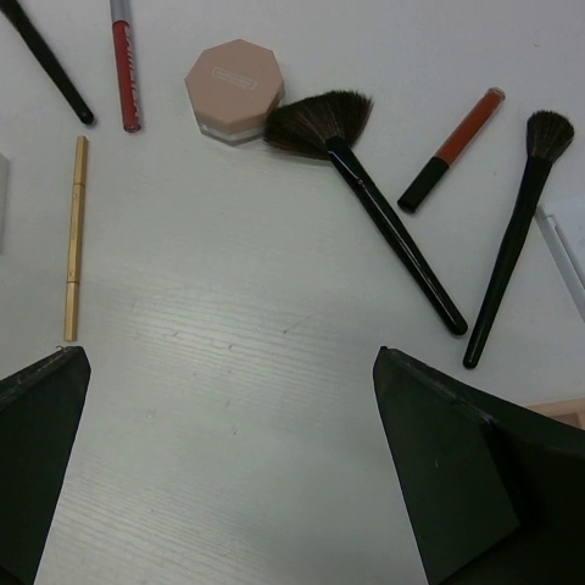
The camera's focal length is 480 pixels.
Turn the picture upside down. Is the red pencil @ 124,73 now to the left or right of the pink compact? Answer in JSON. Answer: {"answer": "right"}
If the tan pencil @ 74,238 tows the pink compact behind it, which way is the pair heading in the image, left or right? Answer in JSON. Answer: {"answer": "left"}
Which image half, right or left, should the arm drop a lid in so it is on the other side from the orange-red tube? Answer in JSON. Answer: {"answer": "left"}
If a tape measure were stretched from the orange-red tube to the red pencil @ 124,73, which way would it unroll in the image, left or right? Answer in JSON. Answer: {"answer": "left"}
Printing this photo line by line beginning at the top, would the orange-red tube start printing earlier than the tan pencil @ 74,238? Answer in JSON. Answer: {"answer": "yes"}
